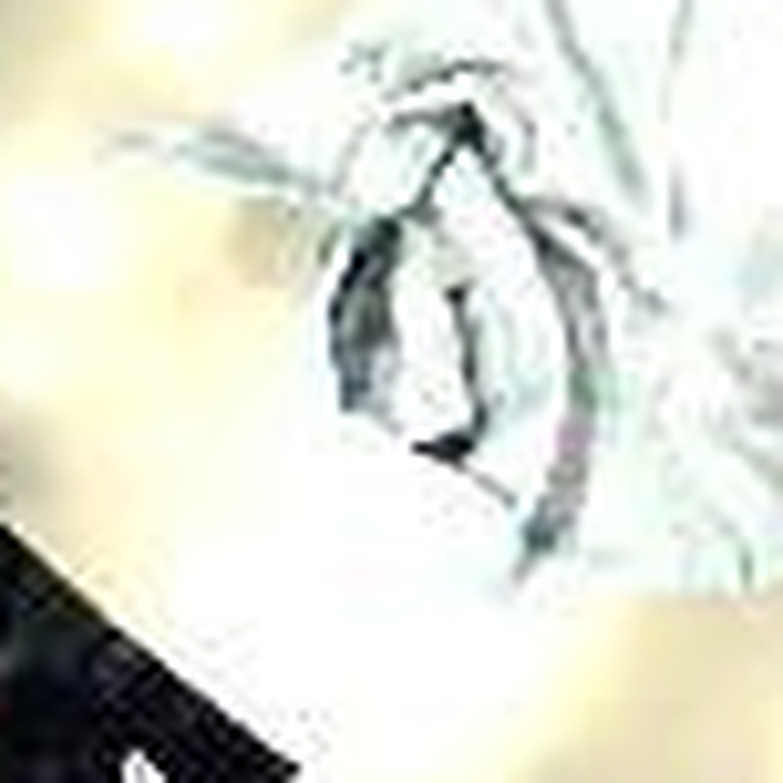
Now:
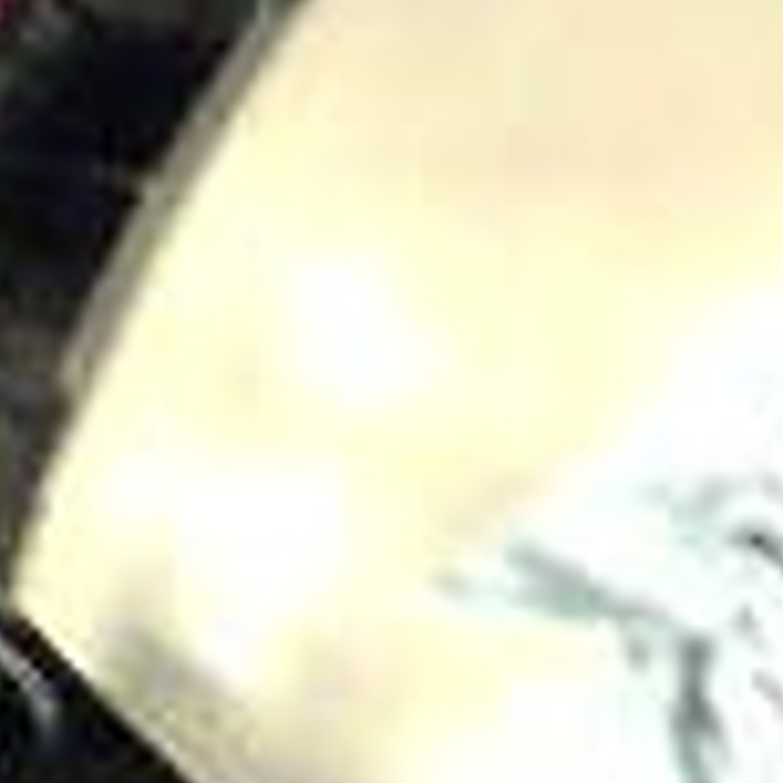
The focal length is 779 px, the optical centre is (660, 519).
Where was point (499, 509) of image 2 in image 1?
[202, 94]
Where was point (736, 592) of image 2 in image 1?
[425, 177]
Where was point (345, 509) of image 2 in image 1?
[66, 101]
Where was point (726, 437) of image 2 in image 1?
[447, 21]
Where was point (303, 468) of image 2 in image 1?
[34, 59]
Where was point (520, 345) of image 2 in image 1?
out of view
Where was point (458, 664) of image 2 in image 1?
[152, 265]
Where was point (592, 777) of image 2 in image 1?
[271, 393]
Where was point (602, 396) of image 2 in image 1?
out of view
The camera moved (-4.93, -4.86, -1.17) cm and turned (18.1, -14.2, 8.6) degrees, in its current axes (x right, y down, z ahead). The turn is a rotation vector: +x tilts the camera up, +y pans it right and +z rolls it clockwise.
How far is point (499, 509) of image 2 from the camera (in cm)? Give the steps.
In image 1: (202, 94)
Lens distortion: too large to triangulate
Depth ≈ 37.5 cm
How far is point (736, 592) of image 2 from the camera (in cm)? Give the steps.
In image 1: (425, 177)
Lens distortion: too large to triangulate
Depth ≈ 27.8 cm
